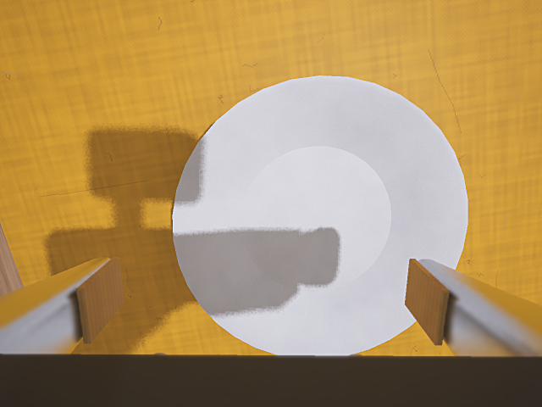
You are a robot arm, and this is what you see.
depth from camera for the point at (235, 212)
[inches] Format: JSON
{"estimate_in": 7.5}

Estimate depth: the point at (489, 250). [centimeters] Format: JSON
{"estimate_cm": 20.5}

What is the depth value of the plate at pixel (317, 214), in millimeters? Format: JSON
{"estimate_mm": 193}

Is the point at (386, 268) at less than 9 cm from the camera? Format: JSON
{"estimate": false}

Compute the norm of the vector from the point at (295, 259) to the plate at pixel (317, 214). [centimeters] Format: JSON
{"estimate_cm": 2.9}

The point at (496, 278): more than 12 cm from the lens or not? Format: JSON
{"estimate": true}

